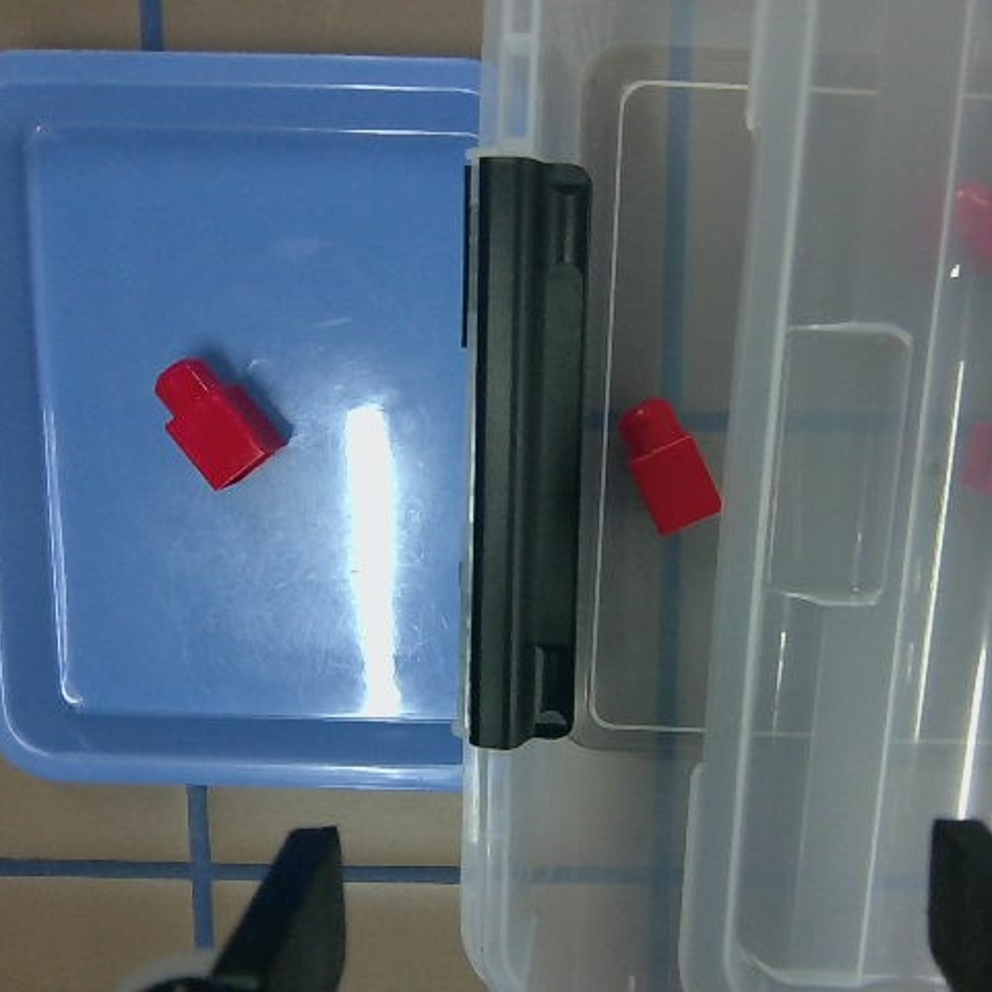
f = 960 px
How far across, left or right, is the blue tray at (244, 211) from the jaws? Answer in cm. left 15.8
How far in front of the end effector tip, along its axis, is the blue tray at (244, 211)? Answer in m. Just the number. 0.299
